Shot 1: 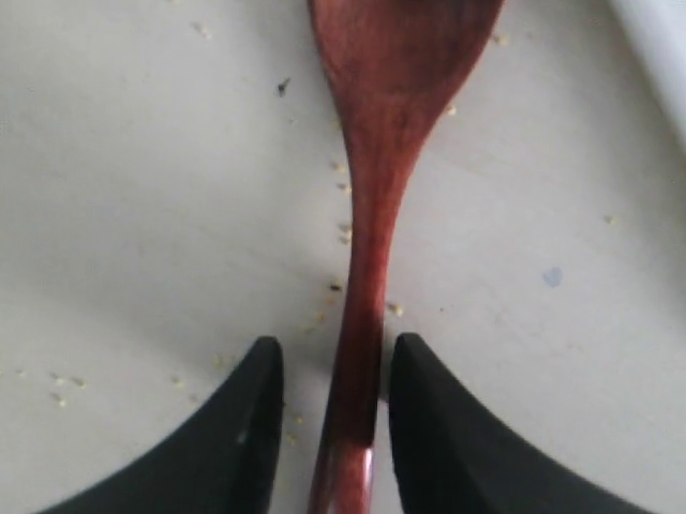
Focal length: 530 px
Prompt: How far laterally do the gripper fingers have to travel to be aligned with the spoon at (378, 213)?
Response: Right 0.008 m.

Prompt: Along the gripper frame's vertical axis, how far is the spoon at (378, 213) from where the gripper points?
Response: Up 0.038 m.

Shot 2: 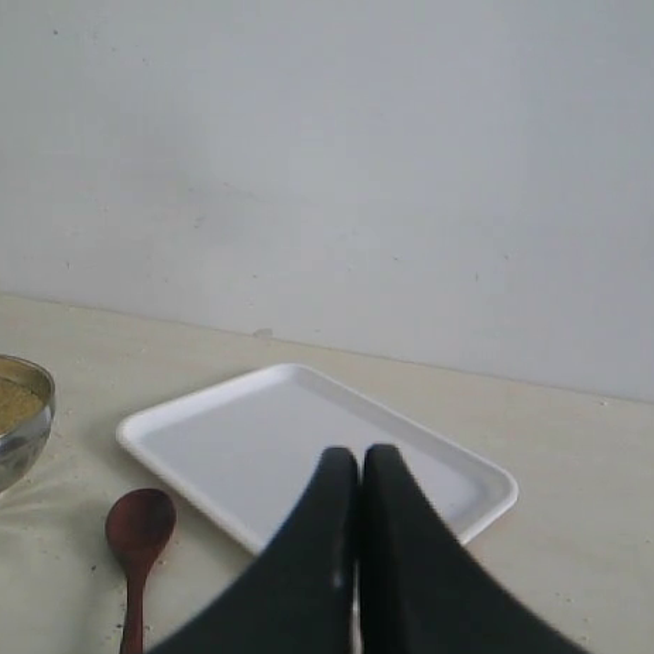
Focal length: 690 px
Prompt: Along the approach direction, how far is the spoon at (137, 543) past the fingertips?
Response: 0.242 m.

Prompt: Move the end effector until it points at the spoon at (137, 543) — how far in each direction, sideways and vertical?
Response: Left 0.132 m; down 0.203 m.

